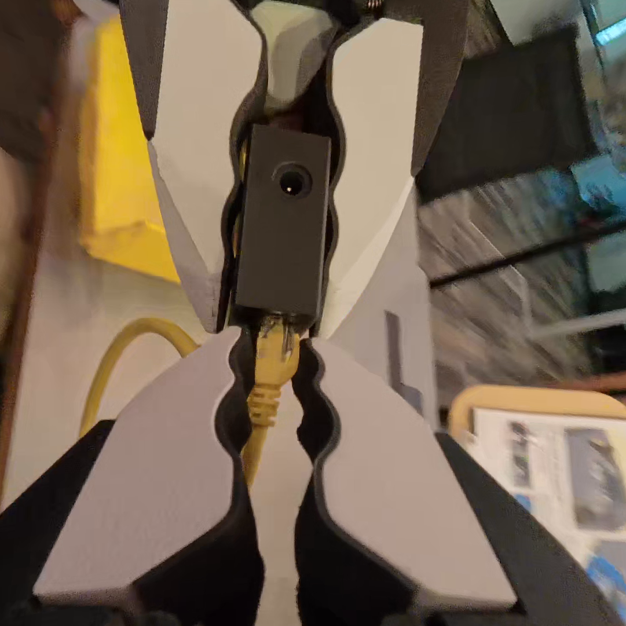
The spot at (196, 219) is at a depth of 14 centimeters.
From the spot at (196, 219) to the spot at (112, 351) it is 30 centimeters.
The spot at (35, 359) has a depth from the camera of 36 centimeters.
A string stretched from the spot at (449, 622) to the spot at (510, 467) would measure 58 centimeters.
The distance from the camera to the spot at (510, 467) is 57 centimeters.
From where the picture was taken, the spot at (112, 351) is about 39 centimeters away.
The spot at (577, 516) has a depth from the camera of 55 centimeters.
